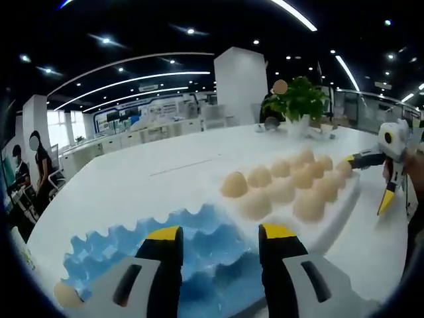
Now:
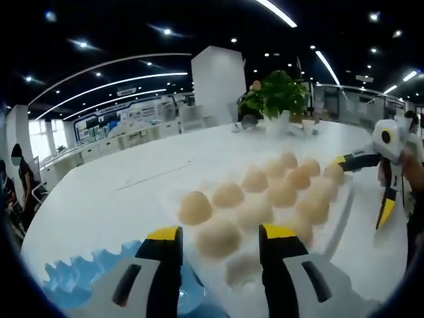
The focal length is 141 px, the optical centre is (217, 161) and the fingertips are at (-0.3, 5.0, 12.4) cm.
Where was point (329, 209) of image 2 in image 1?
[338, 193]
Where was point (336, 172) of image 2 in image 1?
[345, 168]
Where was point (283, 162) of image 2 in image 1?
[303, 157]
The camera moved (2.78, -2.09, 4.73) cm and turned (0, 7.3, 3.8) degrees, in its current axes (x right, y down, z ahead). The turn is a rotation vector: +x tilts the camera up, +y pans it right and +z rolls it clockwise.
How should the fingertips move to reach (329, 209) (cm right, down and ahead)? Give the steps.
Match in image 1: (338, 193)
Lens distortion: too large to triangulate
Depth: about 13.0 cm
Right of the camera: about 14.3 cm
Down from the camera: about 6.1 cm
From the fingertips = (right, down, depth) - fingertips = (14.3, 6.1, 13.0) - (-0.3, 5.0, 12.4) = (14.6, 1.1, 0.6) cm
Between the fingers? no
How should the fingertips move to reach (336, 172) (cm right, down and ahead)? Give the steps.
Match in image 1: (345, 168)
Lens distortion: too large to triangulate
Depth: about 17.1 cm
Right of the camera: about 19.6 cm
Down from the camera: about 1.8 cm
From the fingertips = (right, down, depth) - fingertips = (19.6, 1.8, 17.1) - (-0.3, 5.0, 12.4) = (19.9, -3.2, 4.7) cm
Between the fingers? no
